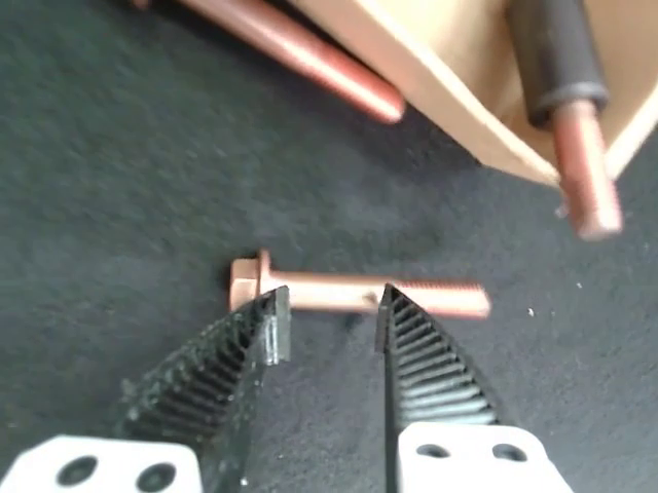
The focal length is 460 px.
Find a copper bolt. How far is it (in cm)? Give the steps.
Position in the image: (360, 294)
Endpoints: (231, 279), (483, 288)
Apparent span = √((483 − 231)² + (288 − 279)²) = 252 px
True span ≈ 7.9 cm
Distance = focal length × true span / apparent span = 460 × 7.9 / 252 = 14.4 cm
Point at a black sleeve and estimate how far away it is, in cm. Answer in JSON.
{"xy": [555, 46], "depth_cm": 12.0}
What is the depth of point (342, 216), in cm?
13.4
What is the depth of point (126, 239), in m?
0.123
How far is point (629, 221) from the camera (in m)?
0.156
